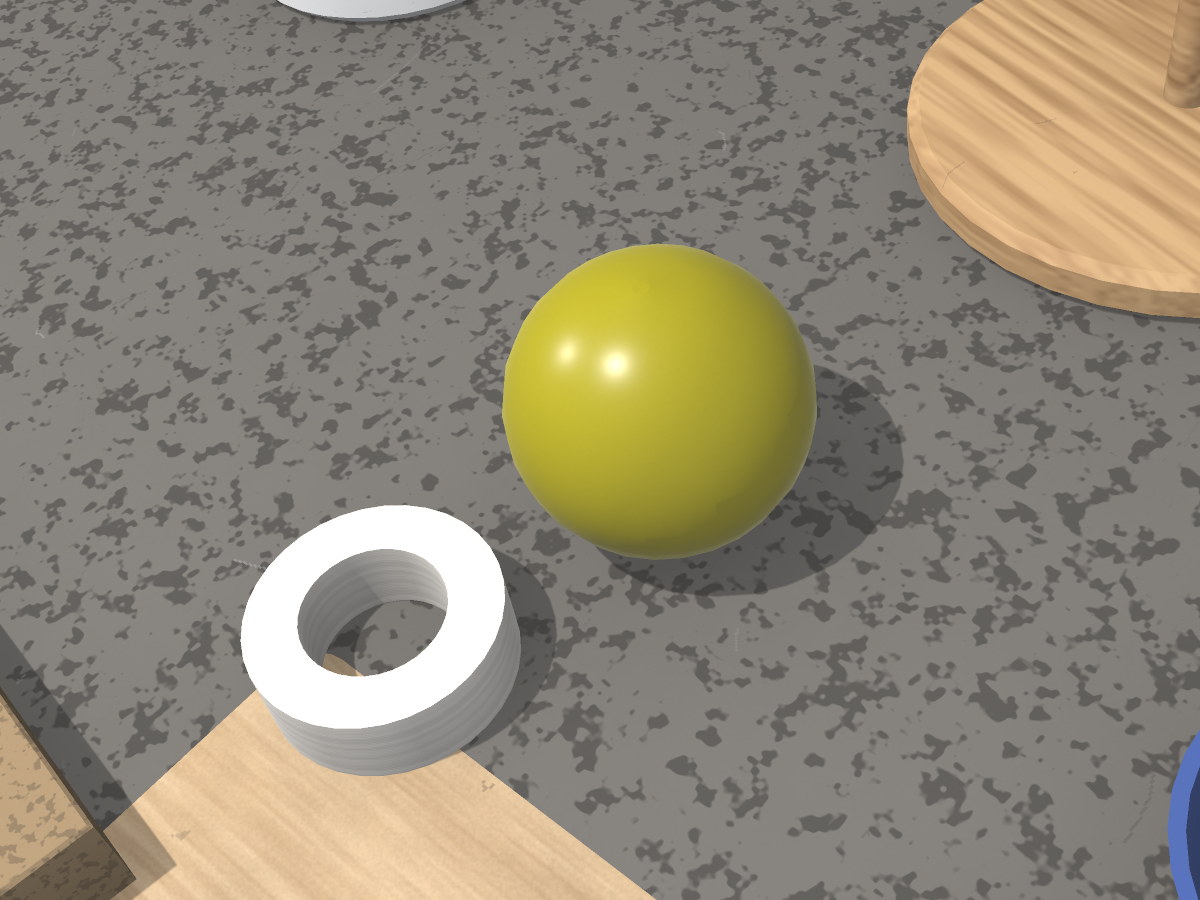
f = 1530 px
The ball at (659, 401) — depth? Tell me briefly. Close to 0.293 metres.
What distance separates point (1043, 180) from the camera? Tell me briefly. 0.384 metres.
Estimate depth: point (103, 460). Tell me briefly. It's roughly 0.385 metres from the lens.
